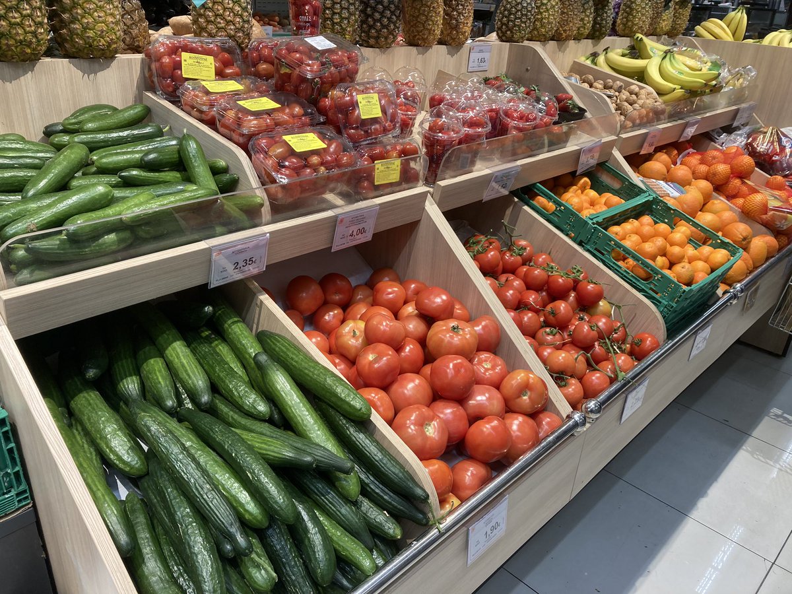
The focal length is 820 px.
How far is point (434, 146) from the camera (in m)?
1.549
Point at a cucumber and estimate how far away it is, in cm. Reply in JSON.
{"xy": [96, 488], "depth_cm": 101.4}
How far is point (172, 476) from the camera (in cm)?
102.5
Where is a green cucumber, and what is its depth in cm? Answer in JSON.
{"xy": [304, 418], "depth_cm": 112.7}
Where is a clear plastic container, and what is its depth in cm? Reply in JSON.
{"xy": [263, 115], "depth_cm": 138.6}
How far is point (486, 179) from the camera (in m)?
1.557
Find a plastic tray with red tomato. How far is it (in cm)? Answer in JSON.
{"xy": [190, 62], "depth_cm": 144.4}
